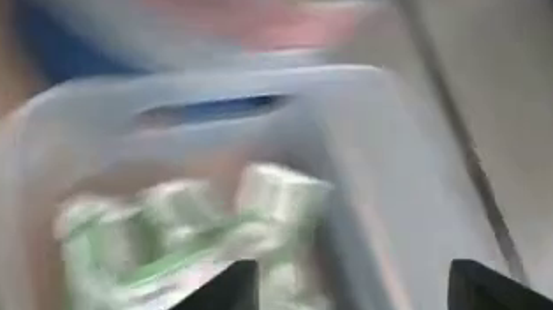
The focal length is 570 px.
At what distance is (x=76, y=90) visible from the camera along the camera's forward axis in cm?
13.8

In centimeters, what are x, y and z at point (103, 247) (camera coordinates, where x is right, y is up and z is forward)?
(-5.7, -3.1, 18.9)

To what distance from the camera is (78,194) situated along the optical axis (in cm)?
19.8

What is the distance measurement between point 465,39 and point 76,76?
1.92 m

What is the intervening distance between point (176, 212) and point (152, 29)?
0.264 ft

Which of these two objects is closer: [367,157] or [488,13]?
[367,157]

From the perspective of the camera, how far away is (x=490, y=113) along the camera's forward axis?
1849 millimetres

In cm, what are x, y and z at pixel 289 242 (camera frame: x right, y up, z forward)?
(0.6, -3.6, 23.1)

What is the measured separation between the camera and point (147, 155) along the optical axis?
20.4 cm

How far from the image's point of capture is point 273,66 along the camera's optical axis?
0.17 meters

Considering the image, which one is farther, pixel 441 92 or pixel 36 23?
pixel 441 92

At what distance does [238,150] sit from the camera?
226 mm

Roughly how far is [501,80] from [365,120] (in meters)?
1.90

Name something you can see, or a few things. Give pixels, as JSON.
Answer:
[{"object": "clear tray", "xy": [192, 104]}]

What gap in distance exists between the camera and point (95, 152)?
0.648ft

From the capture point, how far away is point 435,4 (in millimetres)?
1913

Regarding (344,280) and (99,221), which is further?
(344,280)

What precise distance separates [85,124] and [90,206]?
0.163 ft
